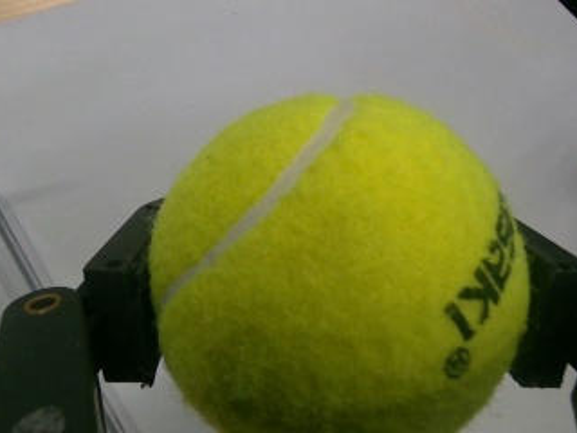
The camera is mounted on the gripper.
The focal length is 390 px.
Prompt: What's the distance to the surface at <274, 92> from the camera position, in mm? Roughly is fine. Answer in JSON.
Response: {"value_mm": 283}

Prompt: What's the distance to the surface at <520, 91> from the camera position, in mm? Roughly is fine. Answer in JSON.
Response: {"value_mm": 368}

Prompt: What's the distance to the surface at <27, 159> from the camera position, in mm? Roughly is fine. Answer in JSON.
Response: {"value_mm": 216}

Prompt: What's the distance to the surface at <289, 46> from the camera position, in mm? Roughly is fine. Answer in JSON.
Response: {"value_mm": 304}

